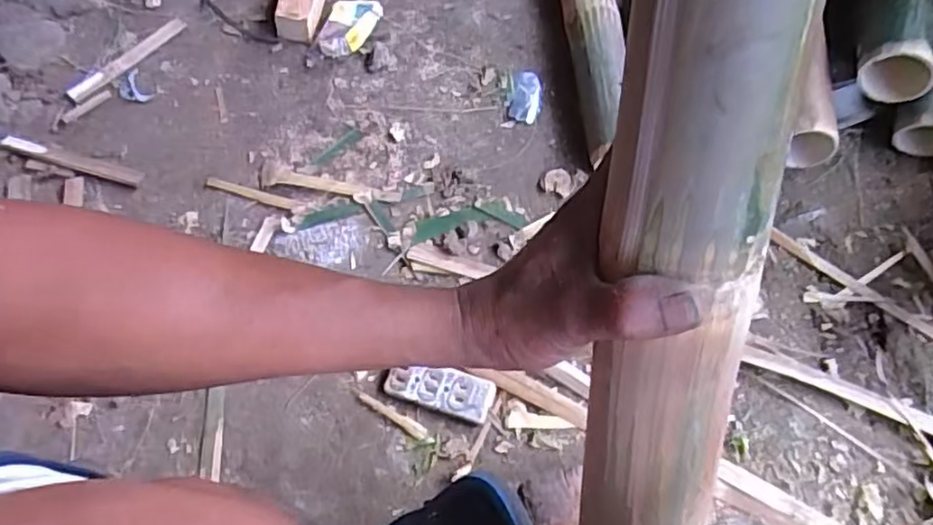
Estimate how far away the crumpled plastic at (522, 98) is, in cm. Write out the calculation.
Edges: (527, 71), (523, 123)
Real size ~ 6.8 cm
Size in pixels = sqrt((527 - 523)**2 + (123 - 71)**2) = 52 px
Focal length ~ 670 px
Distance = focal length * real size / size in pixels = 670 * 6.8 / 52 = 87.6 cm
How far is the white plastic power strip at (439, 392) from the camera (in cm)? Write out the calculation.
Edges: (388, 371), (492, 406)
Real size ~ 10.8 cm
Size in pixels = sqrt((492 - 388)**2 + (406 - 371)**2) = 110 px
Distance = focal length * real size / size in pixels = 670 * 10.8 / 110 = 65.8 cm
